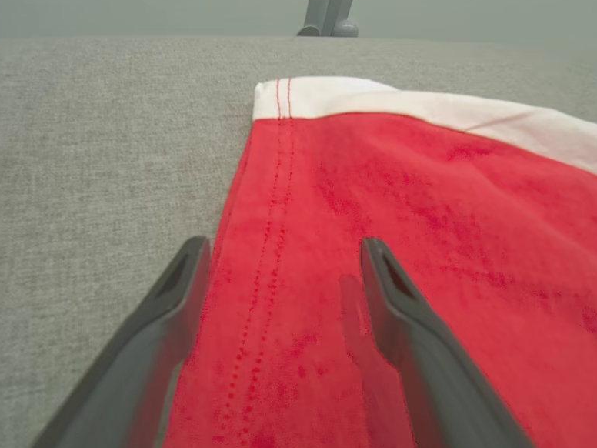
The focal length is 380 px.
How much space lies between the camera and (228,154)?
145 millimetres

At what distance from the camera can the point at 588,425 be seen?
102 mm

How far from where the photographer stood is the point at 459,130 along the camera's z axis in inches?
6.47

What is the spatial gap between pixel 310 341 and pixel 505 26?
2.312ft

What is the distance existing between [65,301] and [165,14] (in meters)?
0.42

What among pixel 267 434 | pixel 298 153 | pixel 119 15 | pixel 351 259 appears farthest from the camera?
pixel 119 15

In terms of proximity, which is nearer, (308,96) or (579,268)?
(579,268)

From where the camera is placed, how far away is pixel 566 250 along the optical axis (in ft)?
0.44

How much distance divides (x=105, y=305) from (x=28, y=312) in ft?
0.07

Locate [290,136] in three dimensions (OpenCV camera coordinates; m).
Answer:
(-0.003, -0.036, 0.156)

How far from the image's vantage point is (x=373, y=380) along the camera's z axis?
10.2 cm

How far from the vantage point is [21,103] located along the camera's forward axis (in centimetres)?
13.9

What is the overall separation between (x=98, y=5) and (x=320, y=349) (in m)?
0.45

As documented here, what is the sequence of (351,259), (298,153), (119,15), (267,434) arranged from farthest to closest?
(119,15) → (298,153) → (351,259) → (267,434)

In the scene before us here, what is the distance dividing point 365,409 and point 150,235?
80 mm

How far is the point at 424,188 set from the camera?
143mm

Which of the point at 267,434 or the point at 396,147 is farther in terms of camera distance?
the point at 396,147

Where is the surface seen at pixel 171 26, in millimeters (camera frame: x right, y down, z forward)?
(-148, -230, 426)

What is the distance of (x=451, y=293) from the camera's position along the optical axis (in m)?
0.12

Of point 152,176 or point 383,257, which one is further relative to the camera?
point 152,176

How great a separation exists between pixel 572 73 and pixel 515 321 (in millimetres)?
235

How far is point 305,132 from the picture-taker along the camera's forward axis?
0.16 m

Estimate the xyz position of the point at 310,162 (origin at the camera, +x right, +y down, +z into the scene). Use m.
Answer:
(0.005, -0.025, 0.149)
